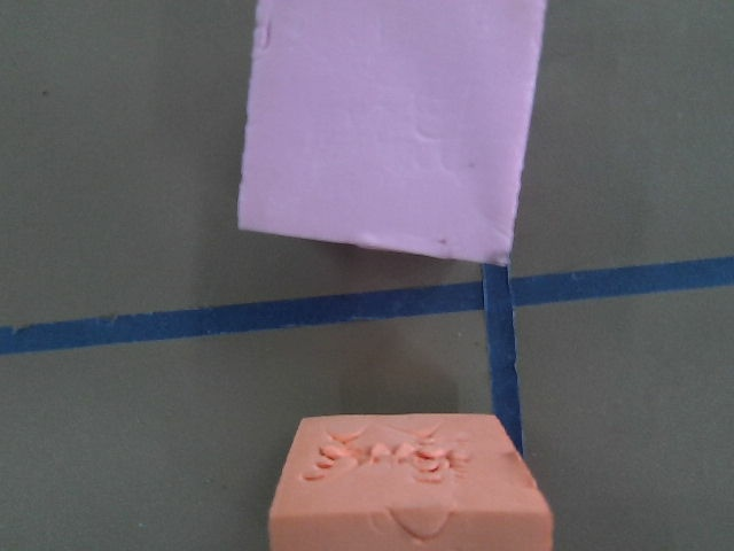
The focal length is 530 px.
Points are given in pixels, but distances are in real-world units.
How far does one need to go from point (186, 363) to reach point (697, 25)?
199 millimetres

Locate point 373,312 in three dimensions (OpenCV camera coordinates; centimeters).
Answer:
(0.2, 1.1, 17.8)

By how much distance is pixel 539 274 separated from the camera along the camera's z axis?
17.7cm

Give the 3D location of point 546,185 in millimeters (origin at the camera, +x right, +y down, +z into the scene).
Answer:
(58, -30, 174)

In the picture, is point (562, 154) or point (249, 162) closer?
point (249, 162)

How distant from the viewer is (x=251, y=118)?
11.5cm

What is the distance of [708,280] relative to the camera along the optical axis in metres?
0.177

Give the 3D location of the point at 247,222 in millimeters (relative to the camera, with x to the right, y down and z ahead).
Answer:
(-26, -12, 117)

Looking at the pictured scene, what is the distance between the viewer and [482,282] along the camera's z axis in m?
0.177

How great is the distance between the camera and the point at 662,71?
0.556ft

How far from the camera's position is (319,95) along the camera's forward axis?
0.114 meters

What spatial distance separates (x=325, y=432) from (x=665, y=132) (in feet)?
0.465

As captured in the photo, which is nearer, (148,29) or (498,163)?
(498,163)

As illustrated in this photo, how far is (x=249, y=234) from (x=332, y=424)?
6.9cm

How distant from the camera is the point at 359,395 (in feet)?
0.596

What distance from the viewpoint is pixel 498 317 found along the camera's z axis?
178 millimetres

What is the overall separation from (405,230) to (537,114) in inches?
3.24

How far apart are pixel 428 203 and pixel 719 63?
123mm

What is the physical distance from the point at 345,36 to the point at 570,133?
9.1 centimetres

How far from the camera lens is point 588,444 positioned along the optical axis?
0.183 metres

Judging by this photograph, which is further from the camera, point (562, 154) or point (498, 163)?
point (562, 154)
